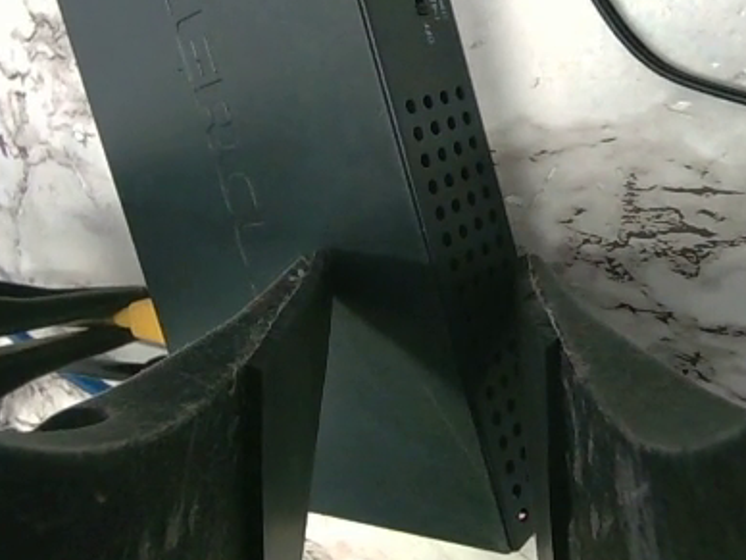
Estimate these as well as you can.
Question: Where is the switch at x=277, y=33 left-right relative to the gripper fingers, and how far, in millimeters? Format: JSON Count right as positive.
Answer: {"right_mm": -28}

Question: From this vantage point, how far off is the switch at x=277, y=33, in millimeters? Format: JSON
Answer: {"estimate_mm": 143}

